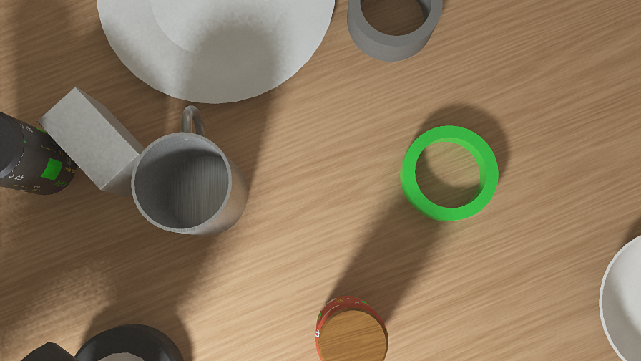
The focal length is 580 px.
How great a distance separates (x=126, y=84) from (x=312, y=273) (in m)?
0.30

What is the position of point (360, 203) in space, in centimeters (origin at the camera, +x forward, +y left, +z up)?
(63.2, -4.4, -2.5)

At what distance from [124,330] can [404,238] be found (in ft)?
1.00

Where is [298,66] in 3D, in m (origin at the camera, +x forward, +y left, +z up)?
(0.636, 0.024, 0.125)

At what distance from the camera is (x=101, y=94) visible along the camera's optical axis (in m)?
0.65

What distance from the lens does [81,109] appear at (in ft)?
1.85

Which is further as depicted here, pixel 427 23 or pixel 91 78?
pixel 91 78

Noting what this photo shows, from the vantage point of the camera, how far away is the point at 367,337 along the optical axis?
49.9 centimetres

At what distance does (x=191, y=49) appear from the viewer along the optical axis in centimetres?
64.9

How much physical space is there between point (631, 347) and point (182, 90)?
550mm

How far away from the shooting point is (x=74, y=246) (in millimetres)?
626

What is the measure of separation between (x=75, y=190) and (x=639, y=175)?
0.62m

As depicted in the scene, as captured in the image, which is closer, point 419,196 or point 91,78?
point 419,196

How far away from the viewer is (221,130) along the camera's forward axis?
0.64 meters

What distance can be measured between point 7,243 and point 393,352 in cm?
43.4

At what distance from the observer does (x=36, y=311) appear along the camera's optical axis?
61.7cm

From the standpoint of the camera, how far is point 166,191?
0.63 metres

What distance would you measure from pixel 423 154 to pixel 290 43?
0.634 feet

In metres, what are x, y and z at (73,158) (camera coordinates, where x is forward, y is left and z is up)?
(0.558, 0.240, 0.021)

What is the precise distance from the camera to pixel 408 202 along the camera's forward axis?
2.074ft
